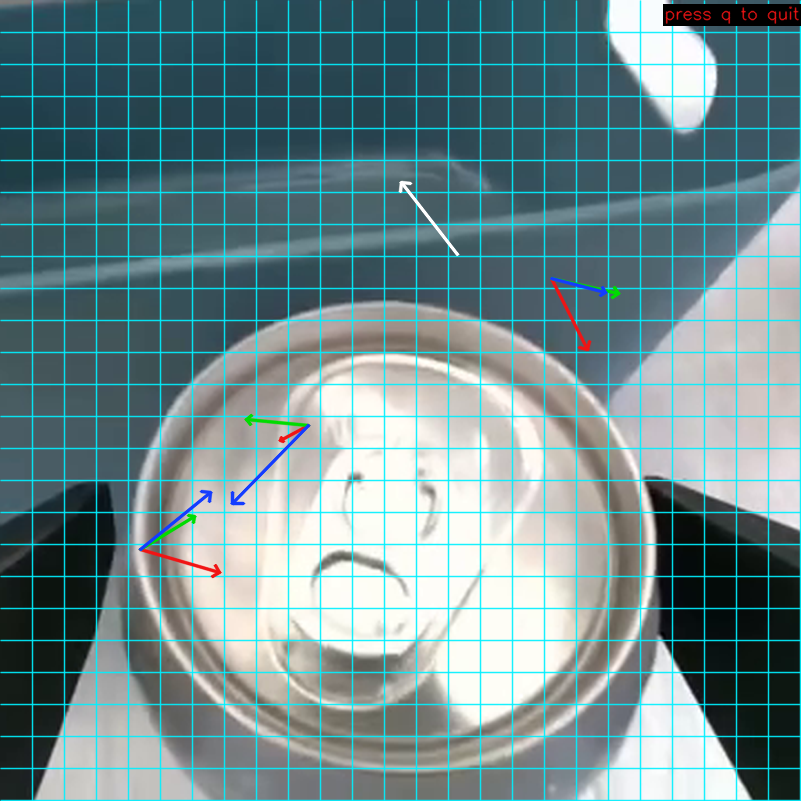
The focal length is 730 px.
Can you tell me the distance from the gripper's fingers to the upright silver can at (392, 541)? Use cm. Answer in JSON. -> {"result_cm": 2.6}
